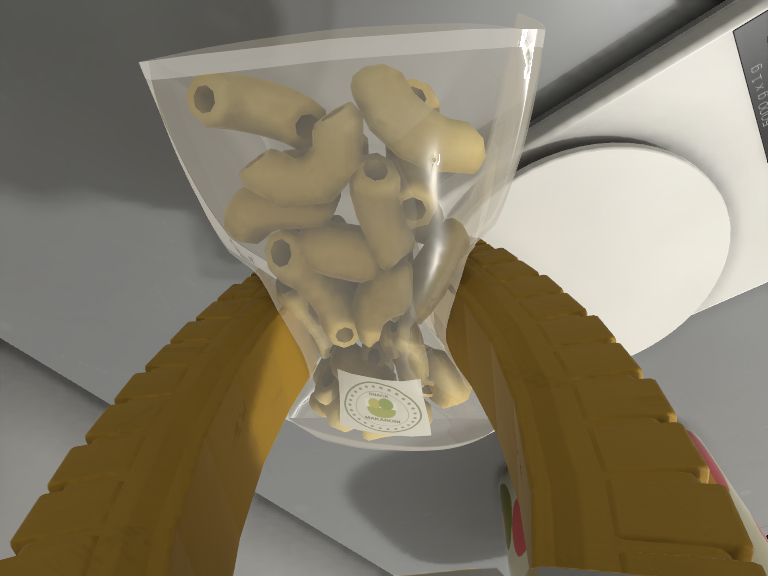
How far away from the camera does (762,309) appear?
0.948 feet

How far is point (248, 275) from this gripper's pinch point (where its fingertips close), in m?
0.117

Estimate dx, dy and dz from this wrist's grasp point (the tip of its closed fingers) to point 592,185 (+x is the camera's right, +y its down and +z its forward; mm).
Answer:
(81, -41, 33)

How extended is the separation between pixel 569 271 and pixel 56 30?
21.7 cm

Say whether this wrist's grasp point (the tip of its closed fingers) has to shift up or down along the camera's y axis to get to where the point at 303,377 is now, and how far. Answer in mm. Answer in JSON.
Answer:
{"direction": "down", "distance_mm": 23}

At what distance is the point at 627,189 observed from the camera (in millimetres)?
203

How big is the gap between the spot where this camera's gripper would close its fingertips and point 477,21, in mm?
109

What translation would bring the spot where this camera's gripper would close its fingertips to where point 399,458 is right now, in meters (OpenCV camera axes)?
(0.014, 0.115, 0.200)

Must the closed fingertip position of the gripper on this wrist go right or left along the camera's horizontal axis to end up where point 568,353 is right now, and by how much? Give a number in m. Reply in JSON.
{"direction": "right", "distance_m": 0.036}

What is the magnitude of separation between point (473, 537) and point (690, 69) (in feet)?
1.256

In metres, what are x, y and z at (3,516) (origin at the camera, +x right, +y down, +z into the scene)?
(-0.184, 0.110, 0.259)

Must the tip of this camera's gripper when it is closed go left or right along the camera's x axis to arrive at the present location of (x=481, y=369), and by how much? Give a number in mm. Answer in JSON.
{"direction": "right", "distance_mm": 25}

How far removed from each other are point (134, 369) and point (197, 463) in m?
0.245

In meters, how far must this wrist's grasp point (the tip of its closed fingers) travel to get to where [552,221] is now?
0.086

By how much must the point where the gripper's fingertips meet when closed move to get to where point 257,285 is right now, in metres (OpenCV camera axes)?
(-0.032, -0.003, -0.020)

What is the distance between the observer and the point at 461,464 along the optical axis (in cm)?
37.5

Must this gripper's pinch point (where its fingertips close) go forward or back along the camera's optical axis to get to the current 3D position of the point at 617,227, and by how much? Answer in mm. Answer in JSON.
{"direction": "forward", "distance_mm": 45}

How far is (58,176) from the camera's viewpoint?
9.03 inches

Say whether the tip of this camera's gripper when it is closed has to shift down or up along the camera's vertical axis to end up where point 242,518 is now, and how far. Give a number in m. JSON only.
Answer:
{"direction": "down", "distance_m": 0.043}

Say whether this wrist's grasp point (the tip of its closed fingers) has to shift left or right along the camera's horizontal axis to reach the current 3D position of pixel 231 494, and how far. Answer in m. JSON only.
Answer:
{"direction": "left", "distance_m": 0.026}
